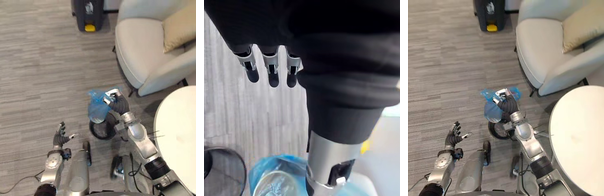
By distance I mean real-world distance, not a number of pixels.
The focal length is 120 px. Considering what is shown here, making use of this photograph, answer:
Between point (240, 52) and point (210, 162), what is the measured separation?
57.8cm

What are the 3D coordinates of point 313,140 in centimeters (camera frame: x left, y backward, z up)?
(-0.7, -7.7, -2.7)

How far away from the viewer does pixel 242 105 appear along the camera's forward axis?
0.569m

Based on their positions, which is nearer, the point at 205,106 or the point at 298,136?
the point at 205,106

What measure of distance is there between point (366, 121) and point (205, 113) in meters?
0.569

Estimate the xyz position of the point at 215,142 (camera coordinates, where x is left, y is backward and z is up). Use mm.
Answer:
(352, -491, -181)

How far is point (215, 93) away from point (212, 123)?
0.400ft

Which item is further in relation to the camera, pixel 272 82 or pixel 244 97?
pixel 244 97

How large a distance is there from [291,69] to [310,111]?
0.089 metres

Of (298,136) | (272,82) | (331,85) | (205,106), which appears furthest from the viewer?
(298,136)

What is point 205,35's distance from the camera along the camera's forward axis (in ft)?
1.556

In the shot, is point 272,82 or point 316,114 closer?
point 316,114

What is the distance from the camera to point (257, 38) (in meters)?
0.077

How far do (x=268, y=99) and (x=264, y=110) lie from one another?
63 mm

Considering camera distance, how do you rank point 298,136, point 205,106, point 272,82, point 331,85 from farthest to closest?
1. point 298,136
2. point 205,106
3. point 272,82
4. point 331,85

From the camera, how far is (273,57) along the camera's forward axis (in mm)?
143

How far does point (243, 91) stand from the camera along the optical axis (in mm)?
575

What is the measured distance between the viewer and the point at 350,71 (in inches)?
2.25

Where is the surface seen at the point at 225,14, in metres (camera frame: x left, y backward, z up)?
(0.038, -0.062, 0.042)

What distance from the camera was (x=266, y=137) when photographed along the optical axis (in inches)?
26.29

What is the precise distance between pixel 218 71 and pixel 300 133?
62.6cm

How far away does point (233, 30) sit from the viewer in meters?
0.072

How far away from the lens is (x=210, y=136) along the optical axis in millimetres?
475
